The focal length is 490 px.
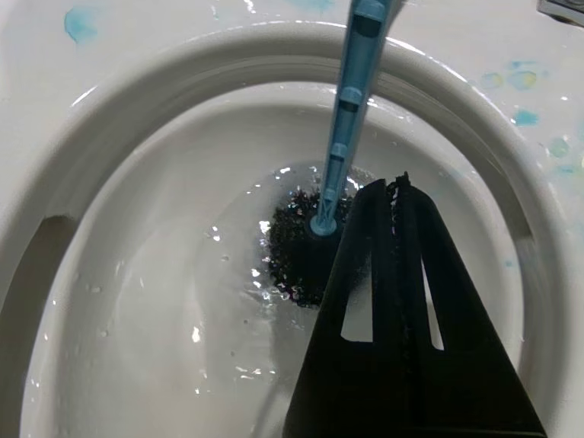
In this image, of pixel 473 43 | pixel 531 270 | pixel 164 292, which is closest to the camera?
pixel 473 43

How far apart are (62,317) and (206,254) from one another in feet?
0.340

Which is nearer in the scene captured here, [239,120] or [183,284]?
[239,120]

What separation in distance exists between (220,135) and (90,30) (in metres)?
0.101

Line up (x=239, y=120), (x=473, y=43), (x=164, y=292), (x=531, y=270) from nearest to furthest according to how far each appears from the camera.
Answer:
1. (x=473, y=43)
2. (x=531, y=270)
3. (x=239, y=120)
4. (x=164, y=292)

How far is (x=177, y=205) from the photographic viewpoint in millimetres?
353

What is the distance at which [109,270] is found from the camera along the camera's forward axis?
0.336 meters

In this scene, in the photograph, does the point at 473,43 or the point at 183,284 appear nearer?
the point at 473,43

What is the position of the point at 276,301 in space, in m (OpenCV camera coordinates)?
(-0.011, 0.064, 0.386)

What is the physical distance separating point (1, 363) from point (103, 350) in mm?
70

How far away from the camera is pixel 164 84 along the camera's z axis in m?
0.265

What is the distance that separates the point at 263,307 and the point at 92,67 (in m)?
0.212

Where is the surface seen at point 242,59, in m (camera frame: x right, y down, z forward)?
(-0.025, -0.084, 0.262)

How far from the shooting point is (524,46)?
0.751ft

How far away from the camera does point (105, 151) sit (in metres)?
0.284

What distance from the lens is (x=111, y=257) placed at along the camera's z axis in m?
0.334

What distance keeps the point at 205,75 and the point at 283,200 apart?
0.126m

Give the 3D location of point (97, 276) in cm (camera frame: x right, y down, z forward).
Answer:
(-12.4, 3.7, 32.9)

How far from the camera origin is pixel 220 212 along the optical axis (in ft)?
1.205

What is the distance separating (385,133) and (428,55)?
0.241 feet

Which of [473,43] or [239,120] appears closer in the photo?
[473,43]

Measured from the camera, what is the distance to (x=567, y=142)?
0.226 metres

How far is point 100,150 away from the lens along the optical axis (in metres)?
0.280
